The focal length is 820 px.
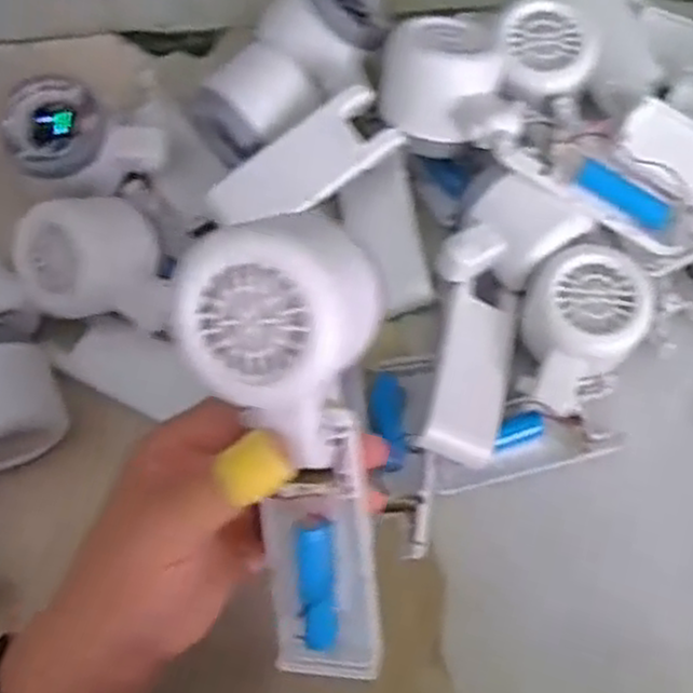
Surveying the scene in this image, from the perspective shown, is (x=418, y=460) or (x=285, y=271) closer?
(x=285, y=271)

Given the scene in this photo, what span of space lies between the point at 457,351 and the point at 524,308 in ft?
0.149

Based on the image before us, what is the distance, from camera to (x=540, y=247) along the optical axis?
0.406m

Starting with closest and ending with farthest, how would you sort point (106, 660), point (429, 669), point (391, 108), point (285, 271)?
point (285, 271) < point (106, 660) < point (429, 669) < point (391, 108)

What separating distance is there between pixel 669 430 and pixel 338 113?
9.24 inches

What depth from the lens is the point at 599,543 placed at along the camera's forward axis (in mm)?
409

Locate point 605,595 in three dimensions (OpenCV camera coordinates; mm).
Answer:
(129, 124, 404)

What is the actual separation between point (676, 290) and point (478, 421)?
5.25 inches

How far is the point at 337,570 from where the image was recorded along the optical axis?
0.979 feet

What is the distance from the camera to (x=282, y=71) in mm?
439

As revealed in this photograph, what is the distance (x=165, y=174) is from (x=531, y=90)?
0.675 ft

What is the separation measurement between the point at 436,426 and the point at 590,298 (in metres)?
0.098

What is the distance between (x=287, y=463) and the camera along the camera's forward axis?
27.7 centimetres

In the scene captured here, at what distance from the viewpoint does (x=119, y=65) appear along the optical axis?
0.497 m

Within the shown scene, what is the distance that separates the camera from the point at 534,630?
15.84 inches

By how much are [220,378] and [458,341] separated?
17.4 cm

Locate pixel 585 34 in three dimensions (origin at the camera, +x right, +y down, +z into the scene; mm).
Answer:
(126, -164, 434)

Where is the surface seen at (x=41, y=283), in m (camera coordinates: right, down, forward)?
(-0.151, -0.031, 0.413)

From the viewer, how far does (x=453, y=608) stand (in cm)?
40.2

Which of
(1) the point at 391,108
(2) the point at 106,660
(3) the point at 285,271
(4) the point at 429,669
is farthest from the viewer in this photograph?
(1) the point at 391,108

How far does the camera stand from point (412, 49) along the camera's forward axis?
1.368 feet

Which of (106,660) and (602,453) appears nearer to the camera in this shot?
(106,660)

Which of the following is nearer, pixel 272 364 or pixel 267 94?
pixel 272 364
